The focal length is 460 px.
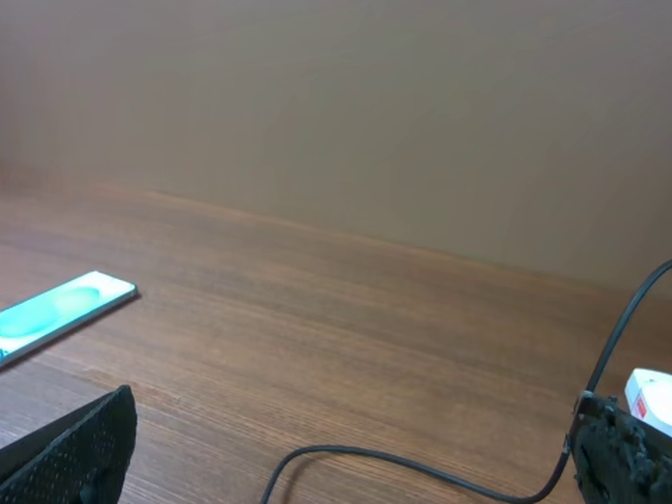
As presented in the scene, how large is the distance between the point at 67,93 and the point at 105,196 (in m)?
0.19

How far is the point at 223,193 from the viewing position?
0.71m

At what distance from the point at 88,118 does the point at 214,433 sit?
62.5cm

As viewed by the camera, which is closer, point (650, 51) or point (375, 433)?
point (375, 433)

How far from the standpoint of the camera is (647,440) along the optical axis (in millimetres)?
71

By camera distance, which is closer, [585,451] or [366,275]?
[585,451]

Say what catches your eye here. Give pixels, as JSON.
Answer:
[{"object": "cable", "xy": [433, 471]}]

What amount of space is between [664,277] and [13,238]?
790 millimetres

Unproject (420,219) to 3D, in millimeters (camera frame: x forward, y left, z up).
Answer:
(612, -116, 45)

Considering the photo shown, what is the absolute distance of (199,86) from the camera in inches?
25.54

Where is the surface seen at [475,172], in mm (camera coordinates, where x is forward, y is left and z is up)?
(564, -176, 100)

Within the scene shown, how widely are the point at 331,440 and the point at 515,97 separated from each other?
0.42 m

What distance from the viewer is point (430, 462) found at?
0.30 m

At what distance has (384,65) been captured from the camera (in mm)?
551

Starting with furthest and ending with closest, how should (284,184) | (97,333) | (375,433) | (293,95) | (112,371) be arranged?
(284,184) → (293,95) → (97,333) → (112,371) → (375,433)

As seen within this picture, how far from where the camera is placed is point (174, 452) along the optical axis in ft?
0.98

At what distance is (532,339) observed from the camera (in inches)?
17.31

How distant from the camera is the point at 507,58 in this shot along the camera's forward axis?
0.50 metres
